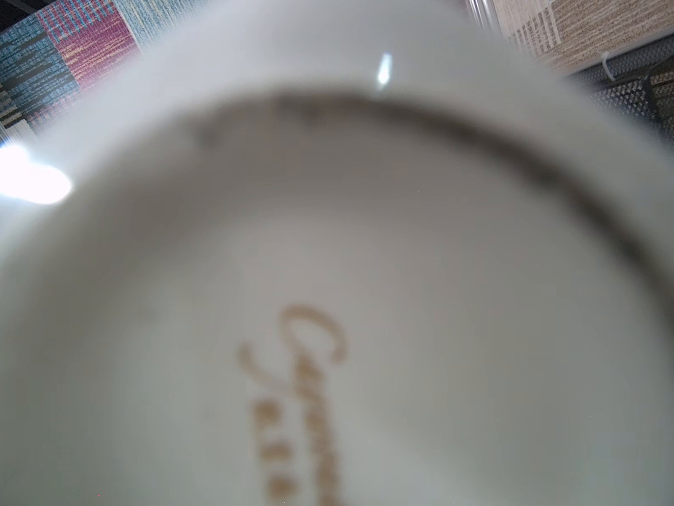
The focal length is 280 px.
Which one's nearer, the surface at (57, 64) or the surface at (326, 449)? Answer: The surface at (326, 449).
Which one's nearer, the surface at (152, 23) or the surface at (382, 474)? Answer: The surface at (382, 474).
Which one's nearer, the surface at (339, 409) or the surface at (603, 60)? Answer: The surface at (339, 409).
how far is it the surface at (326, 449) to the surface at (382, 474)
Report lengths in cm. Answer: 1.4 cm.
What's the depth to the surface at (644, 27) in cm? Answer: 36.4 cm.
